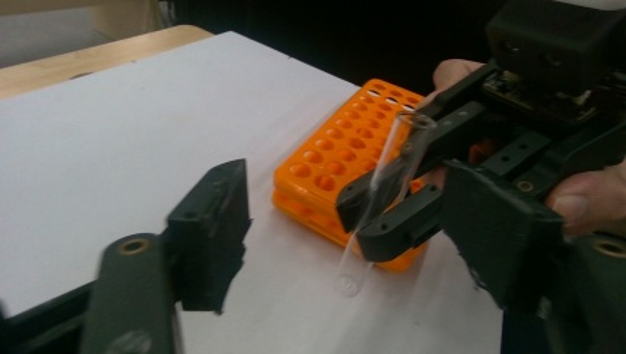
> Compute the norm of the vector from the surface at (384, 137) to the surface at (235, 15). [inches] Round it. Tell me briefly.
Just about 49 in.
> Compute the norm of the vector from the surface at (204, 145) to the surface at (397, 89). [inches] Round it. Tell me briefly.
Just about 9 in.
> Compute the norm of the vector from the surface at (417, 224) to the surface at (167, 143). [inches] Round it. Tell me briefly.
Just about 11 in.
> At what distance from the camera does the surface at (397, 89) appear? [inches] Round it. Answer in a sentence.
The depth is 16 in.
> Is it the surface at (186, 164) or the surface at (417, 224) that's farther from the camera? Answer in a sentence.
The surface at (186, 164) is further.
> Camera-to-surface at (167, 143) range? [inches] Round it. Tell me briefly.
About 13 in from the camera.
